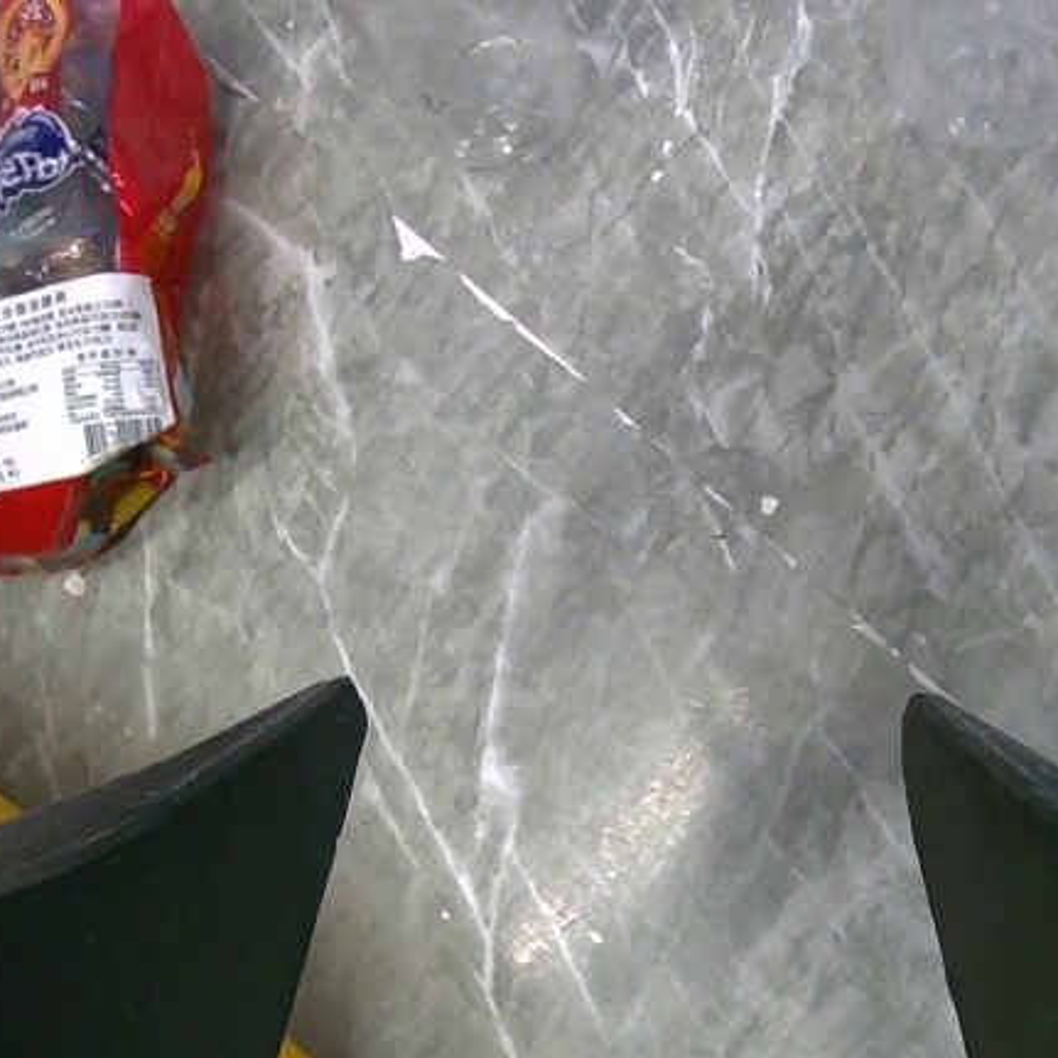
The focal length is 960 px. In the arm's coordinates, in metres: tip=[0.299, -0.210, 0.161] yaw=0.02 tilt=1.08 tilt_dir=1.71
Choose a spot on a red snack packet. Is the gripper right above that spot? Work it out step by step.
Red snack packet: at (45, 121)
Where the gripper would land: (756, 743)
Gap right in the image ≈ -0.215 m
Gap up in the image ≈ 0.192 m
Image right, in the arm's axes = (cos(yaw), sin(yaw)) = (cos(0.02), sin(0.02)) = (1.000, 0.020)
Image up, in the arm's axes = (-sin(yaw), cos(yaw)) = (-0.020, 1.000)
Move = gap right * image right + gap up * image up = -0.215 * (1.000, 0.020) + 0.192 * (-0.020, 1.000) = (-0.219, 0.188) m
Goal = tip + move = (0.299, -0.210) + (-0.219, 0.188) = (0.080, -0.022) m
Length of the move = sqrt((-0.219)^2 + 0.188^2) = 0.289 m
Lined up (within 0.02 m)? 0.289 >= 0.02, so no
